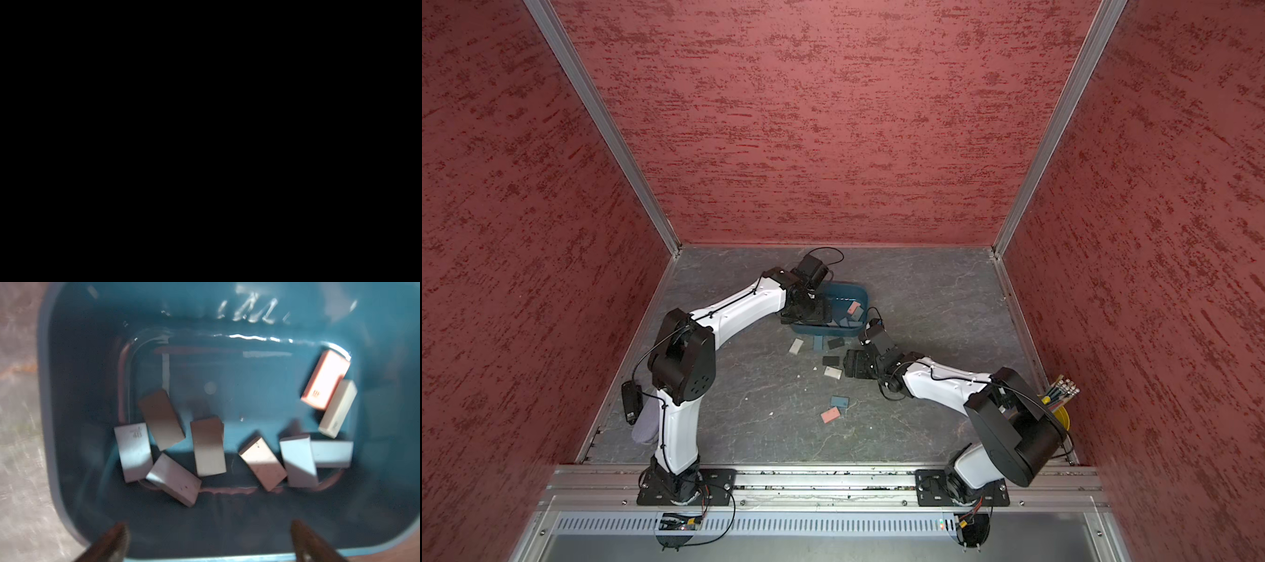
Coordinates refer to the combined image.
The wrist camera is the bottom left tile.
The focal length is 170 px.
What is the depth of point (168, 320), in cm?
13.2
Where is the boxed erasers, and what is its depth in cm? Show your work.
Location: (208, 448)
Opposite edges: (205, 418), (214, 474)
Size in the image = √((214 − 205)² + (474 − 418)²) = 57 px
Physical size ≈ 4.5 cm
Depth = focal length × physical size ÷ size in the image = 170 × 4.5 ÷ 57 = 13.4 cm
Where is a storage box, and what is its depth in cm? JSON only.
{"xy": [46, 429], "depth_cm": 8.6}
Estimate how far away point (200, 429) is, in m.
0.138
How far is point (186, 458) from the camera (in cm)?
15.9
